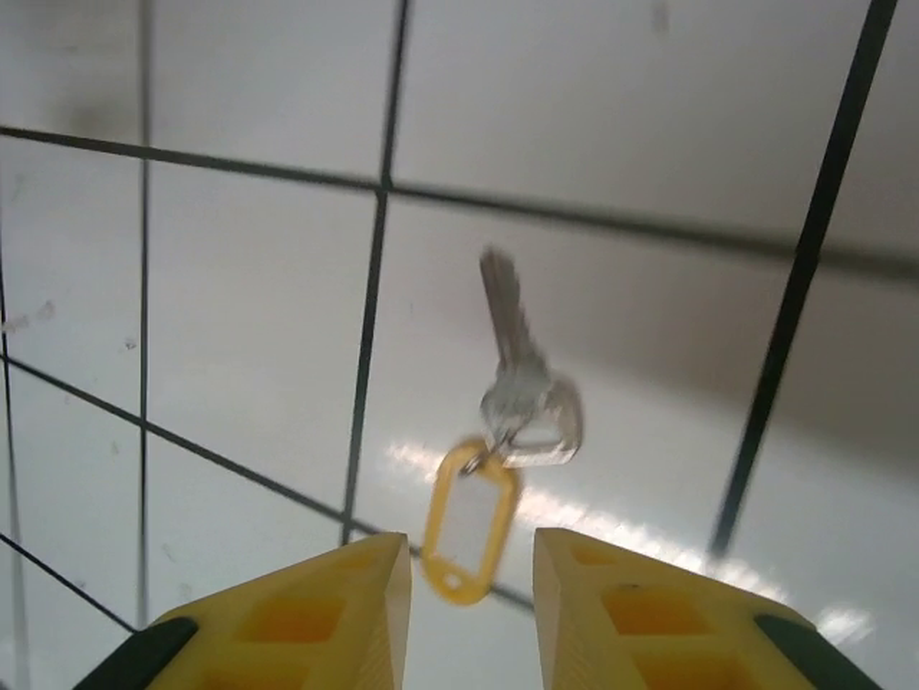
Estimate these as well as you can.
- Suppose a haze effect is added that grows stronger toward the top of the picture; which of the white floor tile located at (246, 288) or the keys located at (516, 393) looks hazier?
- The white floor tile.
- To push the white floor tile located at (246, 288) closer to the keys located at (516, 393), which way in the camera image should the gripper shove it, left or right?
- Right.
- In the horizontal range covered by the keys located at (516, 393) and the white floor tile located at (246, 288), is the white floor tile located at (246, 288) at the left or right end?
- Left.
